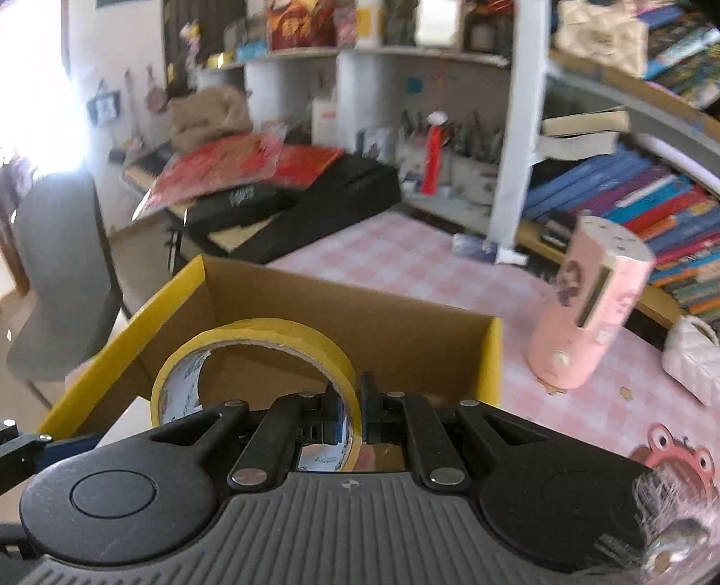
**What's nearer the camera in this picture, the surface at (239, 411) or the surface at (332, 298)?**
surface at (239, 411)

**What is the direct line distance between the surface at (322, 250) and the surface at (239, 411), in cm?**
42.9

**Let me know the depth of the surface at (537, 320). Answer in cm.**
37.7

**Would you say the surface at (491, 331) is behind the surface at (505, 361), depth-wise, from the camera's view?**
no

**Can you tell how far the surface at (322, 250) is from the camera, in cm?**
50.0

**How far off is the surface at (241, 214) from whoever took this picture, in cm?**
51.1

